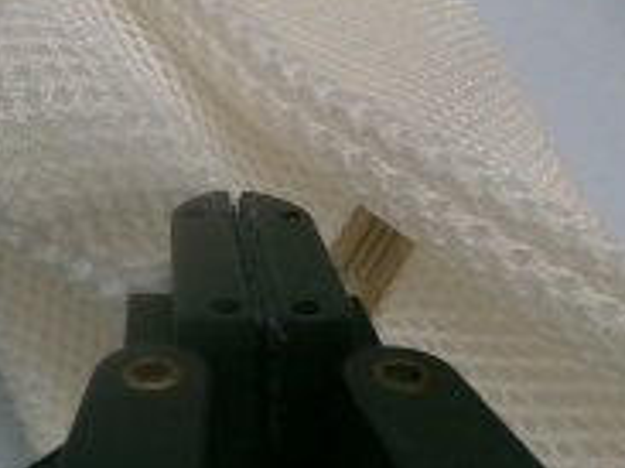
hey which is further back, the spot at pixel [585, 186] or the spot at pixel [264, 333]
[1] the spot at pixel [585, 186]
[2] the spot at pixel [264, 333]
Answer: 1
From the camera's point of view, which is nearer: the spot at pixel [582, 66] or the spot at pixel [298, 425]?
[1] the spot at pixel [582, 66]
[2] the spot at pixel [298, 425]
Answer: 2
What's farther from the viewpoint: the spot at pixel [418, 432] or the spot at pixel [302, 76]?
[1] the spot at pixel [418, 432]
[2] the spot at pixel [302, 76]
Answer: 2
what is distance between the spot at pixel [32, 158] and the spot at pixel [585, 186]
[1] 493 millimeters
[2] 246 millimeters
[3] 348 millimeters
[4] 699 millimeters
Answer: 2
Check: the spot at pixel [32, 158] nearer than 80 millimeters to camera?
[1] No
[2] Yes
Answer: 1
Roughly how far is the spot at pixel [298, 425] from the spot at pixel [582, 66] in the actual scene?
[1] 467 millimeters
[2] 304 millimeters
Answer: 2
